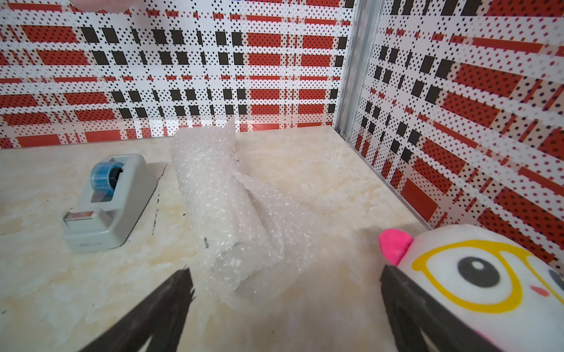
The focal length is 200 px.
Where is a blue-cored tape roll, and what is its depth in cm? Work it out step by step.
Pixel: (102, 182)
Edge pixels: (99, 190), (109, 162)
Apparent span = √((109 - 99)² + (190 - 162)²) = 30 px
Actual span ≈ 3.4 cm
Depth = focal length × actual span / apparent span = 200 × 3.4 / 30 = 22.7 cm
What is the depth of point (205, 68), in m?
0.418
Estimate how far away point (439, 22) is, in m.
0.279
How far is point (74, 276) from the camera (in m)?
0.201
